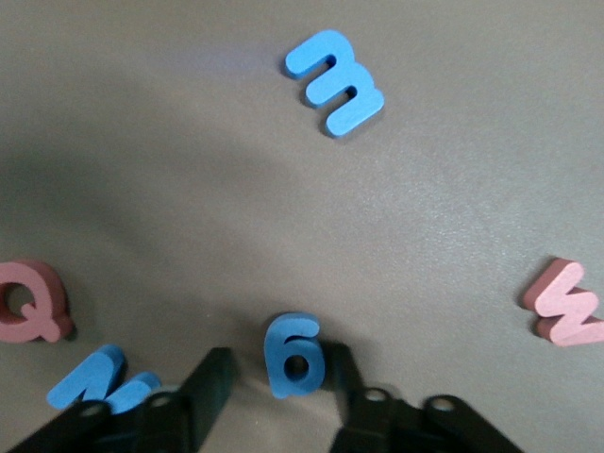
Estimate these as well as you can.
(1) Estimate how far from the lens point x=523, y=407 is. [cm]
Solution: approx. 15.5 cm
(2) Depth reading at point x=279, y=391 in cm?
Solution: approx. 14.5 cm
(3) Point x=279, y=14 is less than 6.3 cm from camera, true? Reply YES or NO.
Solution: NO
